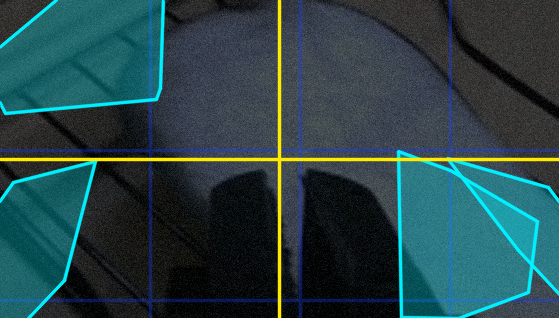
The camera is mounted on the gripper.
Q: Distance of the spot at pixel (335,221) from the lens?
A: About 9.2 centimetres from the camera.
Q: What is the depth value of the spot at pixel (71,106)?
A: 21.4 centimetres or so.
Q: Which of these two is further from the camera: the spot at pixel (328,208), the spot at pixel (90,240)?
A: My answer is the spot at pixel (90,240).
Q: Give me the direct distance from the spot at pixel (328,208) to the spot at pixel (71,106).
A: About 14.1 centimetres.
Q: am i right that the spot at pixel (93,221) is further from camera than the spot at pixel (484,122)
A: No
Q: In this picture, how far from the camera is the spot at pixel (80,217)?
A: I'd estimate 19.0 centimetres.
